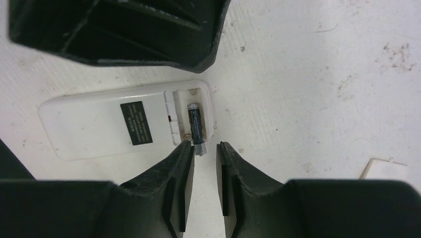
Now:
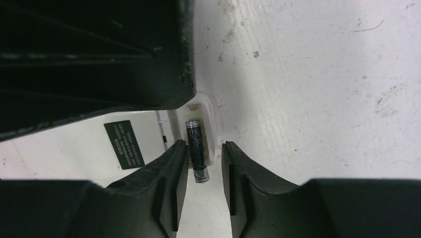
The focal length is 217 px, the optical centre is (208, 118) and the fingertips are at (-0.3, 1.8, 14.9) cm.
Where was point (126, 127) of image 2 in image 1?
[139, 107]
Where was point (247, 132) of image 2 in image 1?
[237, 114]
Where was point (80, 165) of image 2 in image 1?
[97, 141]
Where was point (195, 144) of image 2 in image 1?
[195, 122]
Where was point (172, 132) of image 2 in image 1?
[175, 112]
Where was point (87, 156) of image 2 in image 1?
[103, 133]
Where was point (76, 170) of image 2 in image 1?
[93, 146]
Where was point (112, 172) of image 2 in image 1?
[124, 148]
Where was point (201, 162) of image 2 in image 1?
[200, 138]
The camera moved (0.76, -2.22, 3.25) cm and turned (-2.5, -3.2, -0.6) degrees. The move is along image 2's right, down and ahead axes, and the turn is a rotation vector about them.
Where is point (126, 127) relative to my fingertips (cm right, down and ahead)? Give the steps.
In image 1: (139, 107)
Lens distortion: small
With the camera's turn undone = (139, 107) rotated by (2.5, 3.2, 0.6) degrees = (152, 97)
Shift in y = 97 - 127 = -30 px
Pixels from centre = 97 - 118 = -21 px
Depth = (focal length * move down - pixels from centre * move ahead) / shift = (217 * (-2.22) - (-21) * 3.25) / (-30) = (-481.74 - (-68.25)) / (-30) = -413.49 / (-30) = 13.8 cm
Right of the camera = (x - centre x) * depth / focal length = (126 - 208) * 13.8 / 217 = -5.2 cm
Down from the camera = (y - centre y) * depth / focal length = (127 - 118) * 13.8 / 217 = 0.6 cm
Offset = (right, down, depth) - fingertips = (-5.2, 0.6, 13.8) - (-0.3, 1.8, 14.9) = (-4.9, -1.2, -1.1) cm
Is that point where the fingertips would close? maybe
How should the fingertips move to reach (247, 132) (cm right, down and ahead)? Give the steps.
In image 1: (237, 114)
Lens distortion: small
With the camera's turn undone = (237, 114) rotated by (2.5, 3.2, 0.6) degrees = (250, 105)
Shift in y = 105 - 132 = -27 px
Pixels from centre = 105 - 118 = -13 px
Depth = (focal length * move down - pixels from centre * move ahead) / shift = (217 * (-2.22) - (-13) * 3.25) / (-27) = (-481.74 - (-42.25)) / (-27) = -439.49 / (-27) = 16.3 cm
Right of the camera = (x - centre x) * depth / focal length = (247 - 208) * 16.3 / 217 = 2.9 cm
Down from the camera = (y - centre y) * depth / focal length = (132 - 118) * 16.3 / 217 = 1.1 cm
Offset = (right, down, depth) - fingertips = (2.9, 1.1, 16.3) - (-0.3, 1.8, 14.9) = (3.2, -0.7, 1.4) cm
Is that point where the fingertips would close? maybe
